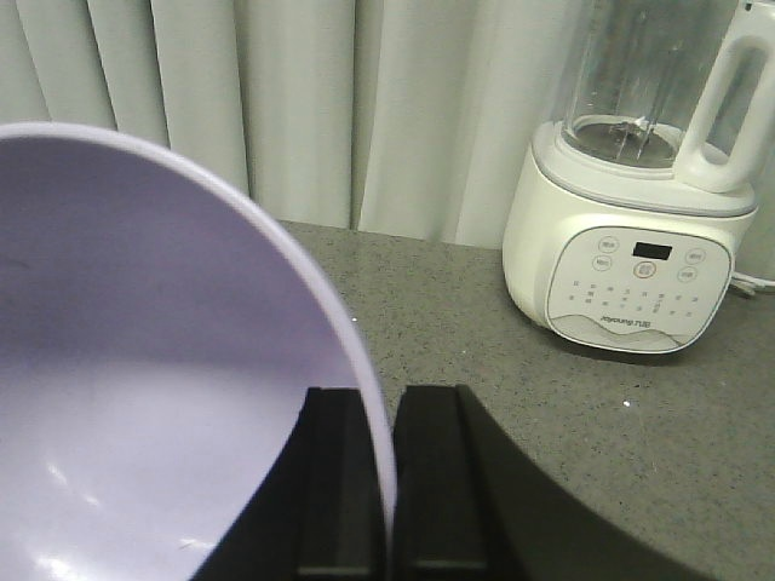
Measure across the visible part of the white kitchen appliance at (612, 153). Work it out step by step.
True size ~ 20.6 cm
Endpoints: (535, 132), (753, 193)
Apparent size = sqrt((753 - 535)**2 + (193 - 132)**2) = 226 px
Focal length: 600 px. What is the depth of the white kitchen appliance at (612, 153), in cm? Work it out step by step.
Depth = focal length * true size / apparent size = 600 * 20.6 / 226 = 54.7 cm
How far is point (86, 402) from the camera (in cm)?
16.6
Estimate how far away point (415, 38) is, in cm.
63.4
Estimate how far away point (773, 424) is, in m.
0.543
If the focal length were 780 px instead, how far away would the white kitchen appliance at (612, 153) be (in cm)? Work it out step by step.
Depth = focal length * true size / apparent size = 780 * 20.6 / 226 = 71.1 cm
